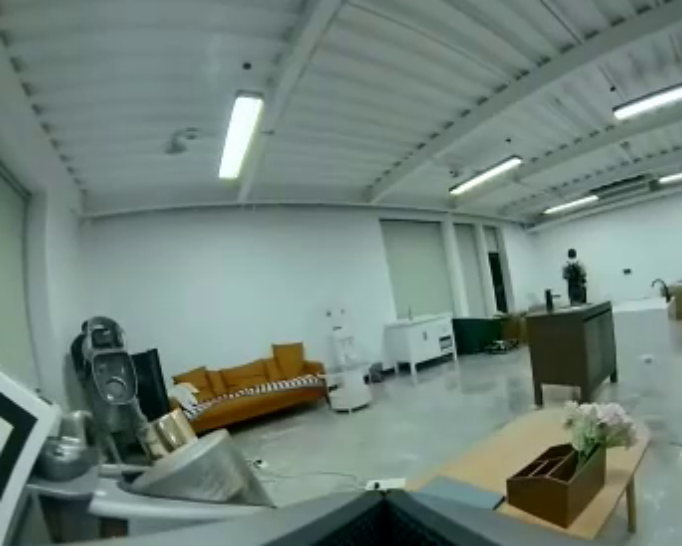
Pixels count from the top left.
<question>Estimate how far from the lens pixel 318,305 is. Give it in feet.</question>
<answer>13.1</answer>
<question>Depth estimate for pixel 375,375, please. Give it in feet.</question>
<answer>13.0</answer>
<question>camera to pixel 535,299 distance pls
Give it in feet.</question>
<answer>16.0</answer>
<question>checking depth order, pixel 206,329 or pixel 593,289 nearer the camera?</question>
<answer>pixel 206,329</answer>
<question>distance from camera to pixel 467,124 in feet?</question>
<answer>9.2</answer>
